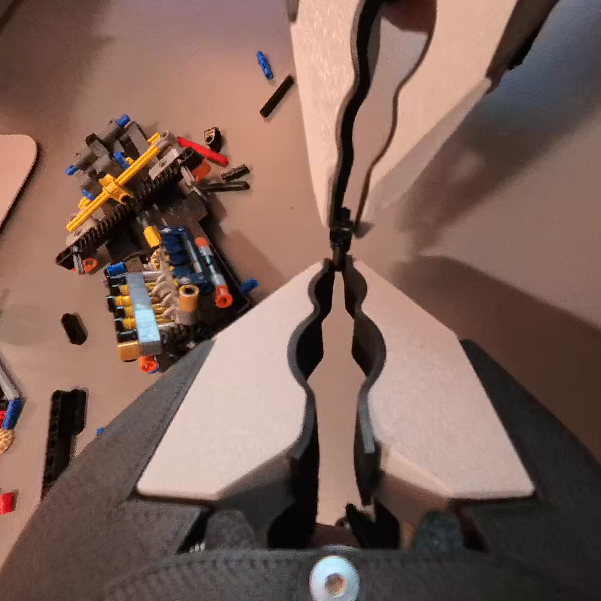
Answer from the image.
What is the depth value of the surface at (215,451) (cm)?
Roughly 7.1 centimetres
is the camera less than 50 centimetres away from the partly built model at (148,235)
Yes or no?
Yes
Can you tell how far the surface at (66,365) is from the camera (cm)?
Roughly 24.3 centimetres
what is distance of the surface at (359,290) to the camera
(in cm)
Roughly 11.6 centimetres
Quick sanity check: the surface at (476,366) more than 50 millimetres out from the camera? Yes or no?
Yes
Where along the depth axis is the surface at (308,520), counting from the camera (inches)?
Roughly 6.2 inches
